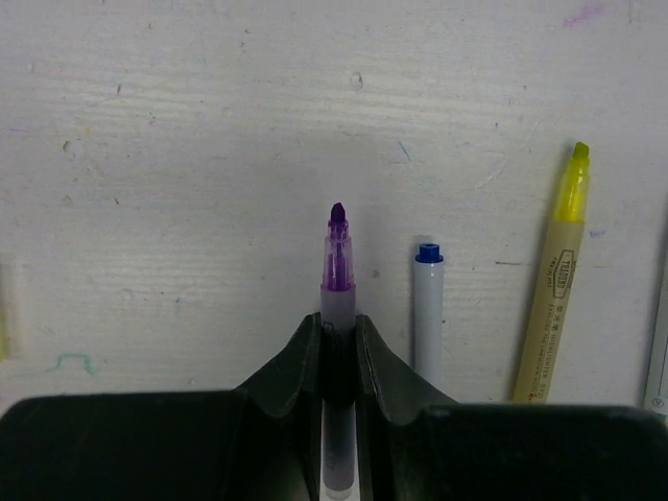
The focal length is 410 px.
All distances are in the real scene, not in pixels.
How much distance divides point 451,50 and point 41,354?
18.6cm

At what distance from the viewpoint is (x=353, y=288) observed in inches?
4.96

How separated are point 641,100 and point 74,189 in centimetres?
19.5

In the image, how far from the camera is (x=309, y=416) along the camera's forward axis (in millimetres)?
84

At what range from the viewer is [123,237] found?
0.479 ft

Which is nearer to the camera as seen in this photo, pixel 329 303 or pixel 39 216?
pixel 329 303

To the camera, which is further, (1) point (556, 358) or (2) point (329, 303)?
(1) point (556, 358)

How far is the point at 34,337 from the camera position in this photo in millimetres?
155

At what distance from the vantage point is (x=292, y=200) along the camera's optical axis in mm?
143

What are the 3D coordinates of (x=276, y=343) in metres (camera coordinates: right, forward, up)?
(-0.025, 0.156, -0.033)

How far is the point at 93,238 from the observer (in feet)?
0.48

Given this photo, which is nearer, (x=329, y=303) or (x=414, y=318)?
(x=329, y=303)

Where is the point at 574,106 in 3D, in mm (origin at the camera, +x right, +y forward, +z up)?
(77, 135, 50)

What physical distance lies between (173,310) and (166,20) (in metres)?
0.10

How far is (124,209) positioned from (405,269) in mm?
102

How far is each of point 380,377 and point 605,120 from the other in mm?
117

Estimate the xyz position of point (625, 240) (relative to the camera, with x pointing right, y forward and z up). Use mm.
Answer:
(102, 146, 6)

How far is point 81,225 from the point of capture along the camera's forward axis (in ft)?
0.48

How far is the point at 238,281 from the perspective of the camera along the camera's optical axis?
5.89 inches

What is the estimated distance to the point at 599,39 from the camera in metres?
0.13

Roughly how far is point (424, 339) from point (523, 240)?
0.165 feet
